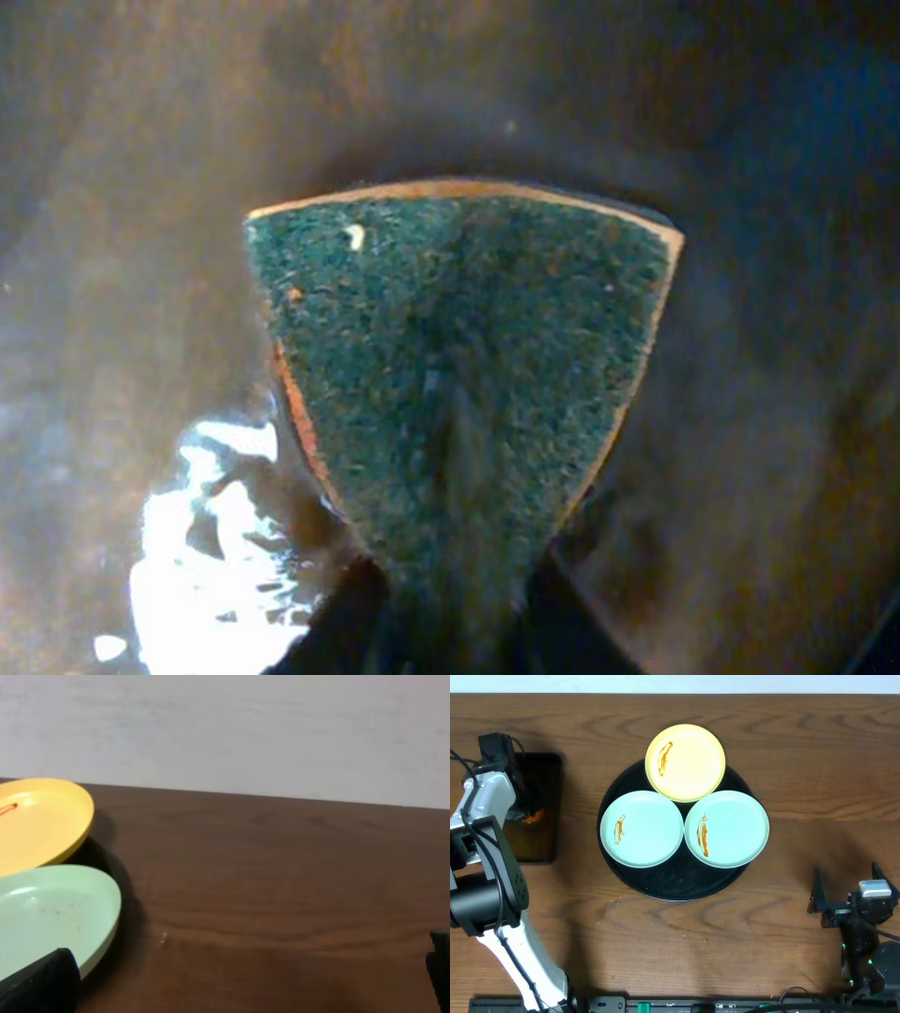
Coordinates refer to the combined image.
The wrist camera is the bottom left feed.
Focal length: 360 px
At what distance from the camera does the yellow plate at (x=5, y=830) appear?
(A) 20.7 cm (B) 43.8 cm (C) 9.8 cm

B

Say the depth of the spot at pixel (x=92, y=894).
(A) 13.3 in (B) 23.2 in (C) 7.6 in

A

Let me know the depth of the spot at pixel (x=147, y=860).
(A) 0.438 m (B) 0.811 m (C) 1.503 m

A

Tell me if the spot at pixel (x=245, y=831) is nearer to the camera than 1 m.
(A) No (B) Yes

B

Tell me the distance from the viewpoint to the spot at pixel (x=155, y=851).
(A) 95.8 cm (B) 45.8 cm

B

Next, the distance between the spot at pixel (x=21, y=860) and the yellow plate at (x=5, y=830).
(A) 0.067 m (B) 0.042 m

A

